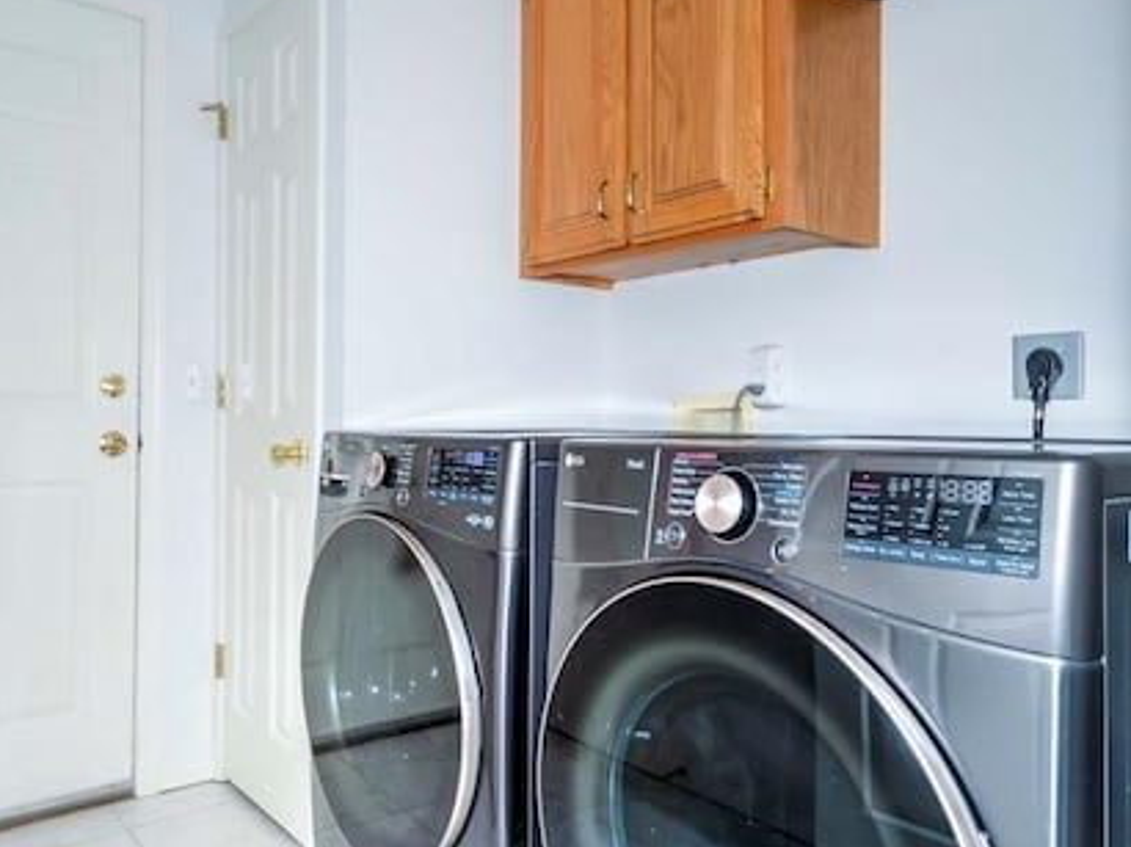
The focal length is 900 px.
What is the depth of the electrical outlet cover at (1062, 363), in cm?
137.5
